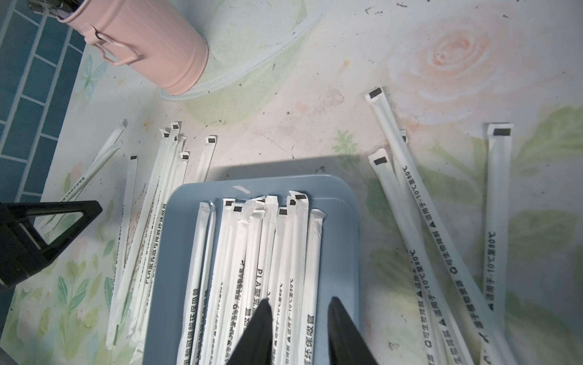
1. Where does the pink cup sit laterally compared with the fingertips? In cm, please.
16.8 centimeters to the left to line up with the pink cup.
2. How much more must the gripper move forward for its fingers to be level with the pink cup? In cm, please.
20.5 centimeters.
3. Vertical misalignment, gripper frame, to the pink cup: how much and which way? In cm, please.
It's 13.2 centimeters up.
